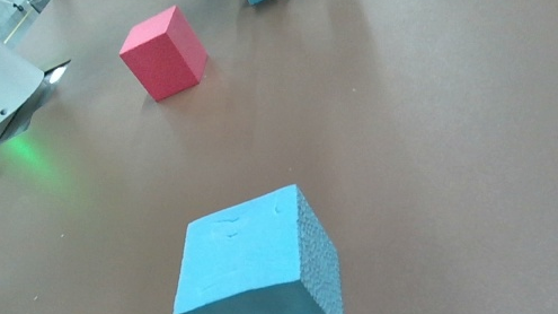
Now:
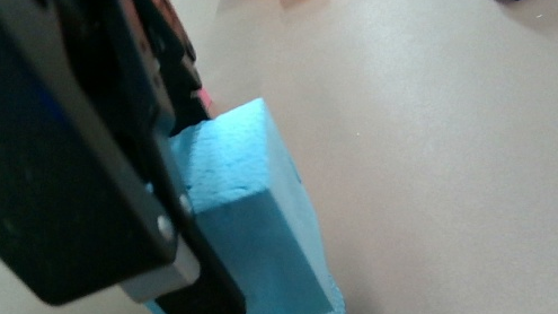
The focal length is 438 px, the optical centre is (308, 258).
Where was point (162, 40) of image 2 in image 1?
moved
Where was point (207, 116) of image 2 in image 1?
moved
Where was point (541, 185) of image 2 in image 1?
[530, 141]
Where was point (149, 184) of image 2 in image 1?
moved
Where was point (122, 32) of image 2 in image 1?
moved
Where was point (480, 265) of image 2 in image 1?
[467, 221]
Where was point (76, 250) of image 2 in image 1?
moved
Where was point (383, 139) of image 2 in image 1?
[379, 94]
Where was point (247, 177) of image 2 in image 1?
moved
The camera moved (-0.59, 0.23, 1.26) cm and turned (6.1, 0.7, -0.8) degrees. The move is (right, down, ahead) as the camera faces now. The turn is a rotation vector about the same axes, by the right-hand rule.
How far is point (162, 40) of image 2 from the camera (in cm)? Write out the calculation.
Same point in image 1: it moved, so can't triangulate
Depth by eye ≈ 14.7 cm
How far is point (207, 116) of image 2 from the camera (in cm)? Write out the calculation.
Same point in image 1: it moved, so can't triangulate
Depth by eye ≈ 16.9 cm
